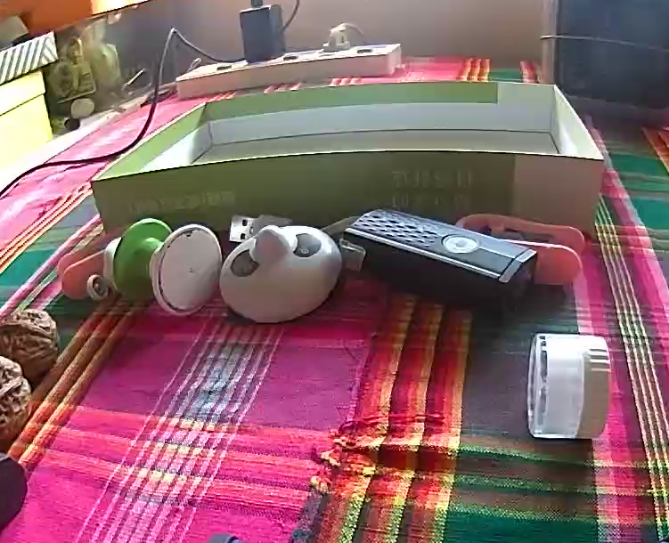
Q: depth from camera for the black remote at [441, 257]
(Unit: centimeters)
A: 17.7
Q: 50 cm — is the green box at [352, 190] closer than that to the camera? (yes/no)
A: yes
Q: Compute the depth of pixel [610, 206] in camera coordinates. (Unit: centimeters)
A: 24.7
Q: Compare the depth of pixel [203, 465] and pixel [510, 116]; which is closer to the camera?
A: pixel [203, 465]
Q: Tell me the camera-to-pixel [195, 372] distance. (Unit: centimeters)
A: 17.8
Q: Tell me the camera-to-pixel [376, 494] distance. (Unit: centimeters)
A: 12.5
